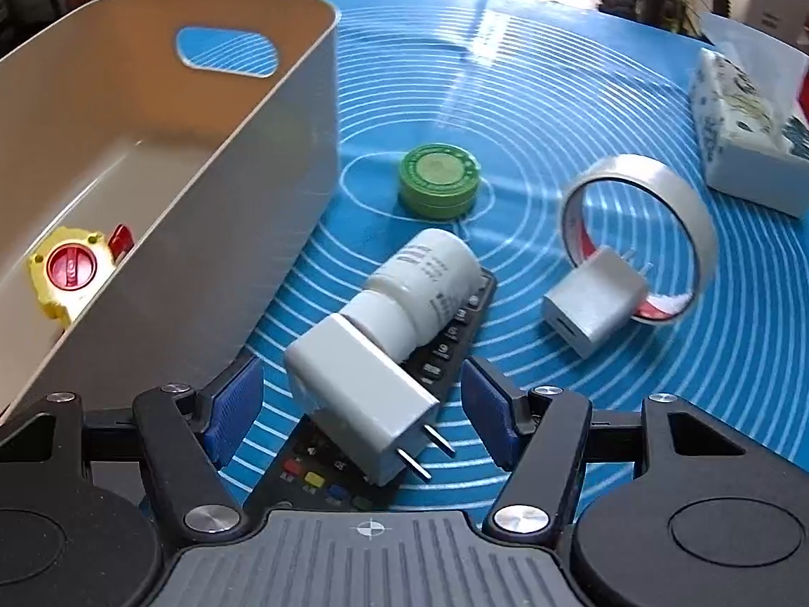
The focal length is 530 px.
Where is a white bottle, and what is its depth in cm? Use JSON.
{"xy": [413, 297], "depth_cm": 20.4}
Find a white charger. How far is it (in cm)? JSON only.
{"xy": [604, 290], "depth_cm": 23.1}
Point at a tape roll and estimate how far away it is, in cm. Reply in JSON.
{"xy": [651, 176], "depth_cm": 20.4}
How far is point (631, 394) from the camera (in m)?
0.223
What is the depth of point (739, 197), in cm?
30.1
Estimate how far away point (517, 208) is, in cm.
30.5
